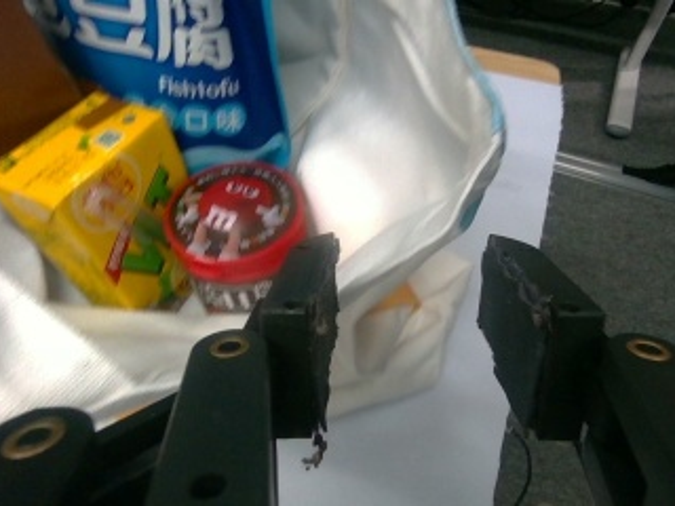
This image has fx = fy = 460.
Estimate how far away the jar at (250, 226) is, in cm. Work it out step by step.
True size ≈ 6.2 cm
Edges: (183, 264), (303, 197)
Size in pixels = √((303 − 183)² + (264 − 197)²) = 137 px
Depth = focal length × true size / size in pixels = 460 × 6.2 / 137 = 20.8 cm
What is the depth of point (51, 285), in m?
0.241
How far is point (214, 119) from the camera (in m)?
0.215
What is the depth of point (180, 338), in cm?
20.9
